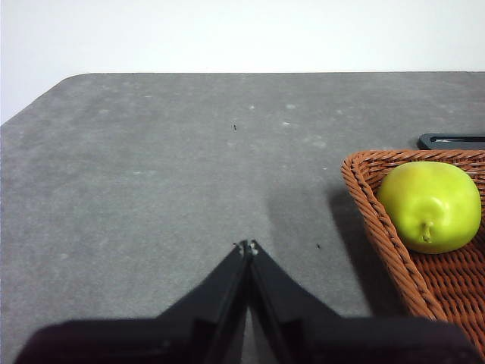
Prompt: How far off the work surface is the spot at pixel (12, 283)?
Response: Approximately 0.000 meters.

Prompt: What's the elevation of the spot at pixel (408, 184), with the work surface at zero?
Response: Approximately 0.074 meters.

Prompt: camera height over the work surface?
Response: Approximately 0.214 meters.

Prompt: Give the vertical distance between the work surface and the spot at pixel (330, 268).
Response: Approximately 0.000 meters.

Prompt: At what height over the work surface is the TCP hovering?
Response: Approximately 0.118 meters.

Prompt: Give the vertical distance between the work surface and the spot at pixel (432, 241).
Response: Approximately 0.049 meters.

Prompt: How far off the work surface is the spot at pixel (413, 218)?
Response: Approximately 0.060 meters.

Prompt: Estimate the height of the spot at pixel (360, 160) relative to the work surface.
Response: Approximately 0.063 meters.

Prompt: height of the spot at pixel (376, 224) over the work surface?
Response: Approximately 0.063 meters.

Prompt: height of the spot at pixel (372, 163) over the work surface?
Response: Approximately 0.057 meters.

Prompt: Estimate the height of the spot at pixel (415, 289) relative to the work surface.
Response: Approximately 0.064 meters.

